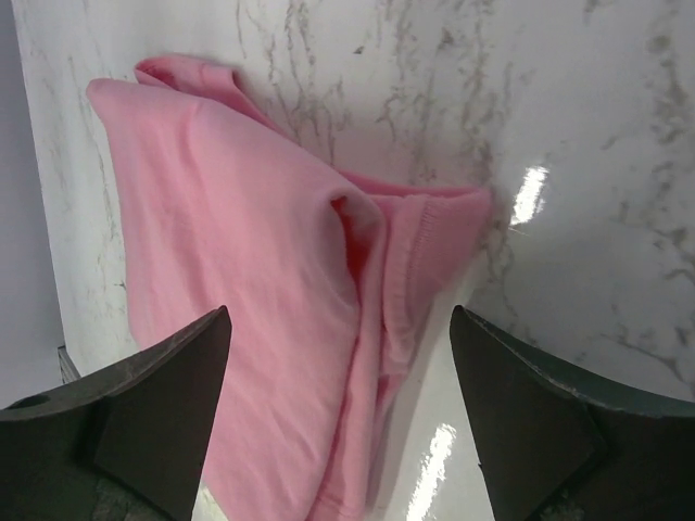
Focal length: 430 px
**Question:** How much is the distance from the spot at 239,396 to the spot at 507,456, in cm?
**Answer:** 15.3 cm

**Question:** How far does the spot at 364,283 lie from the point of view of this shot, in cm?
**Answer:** 14.6 cm

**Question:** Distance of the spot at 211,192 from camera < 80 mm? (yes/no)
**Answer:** No

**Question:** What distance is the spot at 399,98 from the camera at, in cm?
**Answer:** 15.1 cm

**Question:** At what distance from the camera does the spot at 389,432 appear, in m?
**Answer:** 0.191 m

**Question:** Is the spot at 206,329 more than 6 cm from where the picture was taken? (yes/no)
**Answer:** Yes

